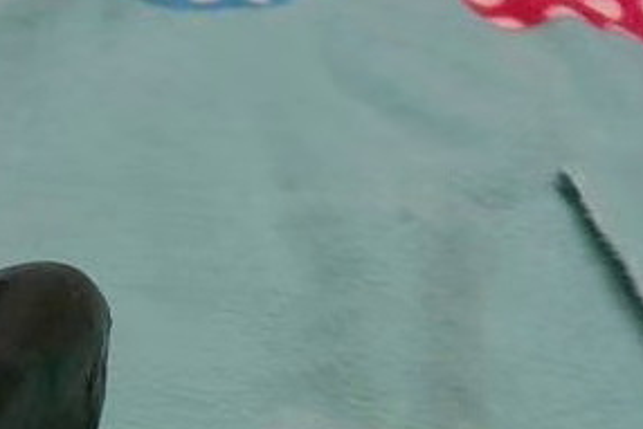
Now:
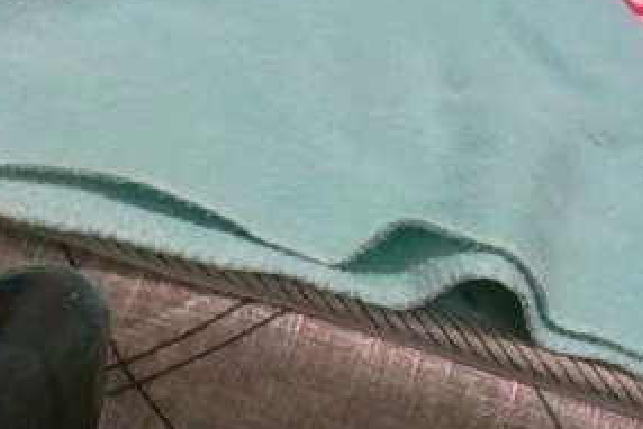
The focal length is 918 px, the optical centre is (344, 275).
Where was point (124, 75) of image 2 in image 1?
out of view
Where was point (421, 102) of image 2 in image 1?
[253, 222]
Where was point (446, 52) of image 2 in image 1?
[271, 140]
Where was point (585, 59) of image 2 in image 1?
[444, 96]
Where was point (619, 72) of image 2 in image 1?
[488, 102]
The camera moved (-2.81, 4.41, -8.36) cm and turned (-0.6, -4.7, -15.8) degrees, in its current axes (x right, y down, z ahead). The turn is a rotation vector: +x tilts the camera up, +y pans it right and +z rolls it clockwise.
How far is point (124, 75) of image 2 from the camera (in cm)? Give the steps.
In image 1: out of view, so can't triangulate
Depth ~ 31.1 cm
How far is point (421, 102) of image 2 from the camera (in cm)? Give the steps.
In image 1: (253, 222)
Lens distortion: small
With the camera's turn undone = (253, 222) rotated by (0.6, 4.7, 15.8) degrees = (347, 200)
Parallax in y = 200 - 102 = 98 px
Pixels from centre = 200 - 275 = -75 px
Depth = (focal length * move down - pixels from centre * move ahead) / parallax = (918 * 4.41 - (-75) * (-8.36)) / 98 = (4048.38 - 627) / 98 = 3421.38 / 98 = 34.9 cm
